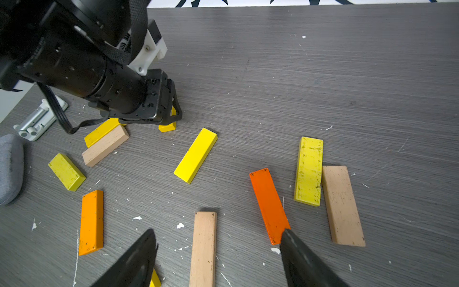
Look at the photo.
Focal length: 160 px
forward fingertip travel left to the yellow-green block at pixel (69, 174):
187 millimeters
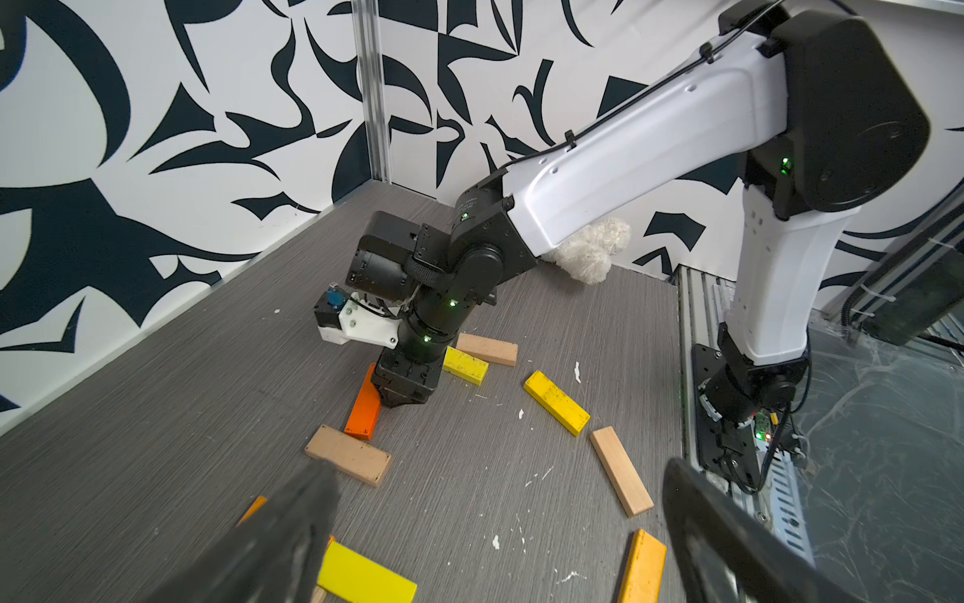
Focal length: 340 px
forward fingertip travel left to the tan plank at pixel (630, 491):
184 millimeters
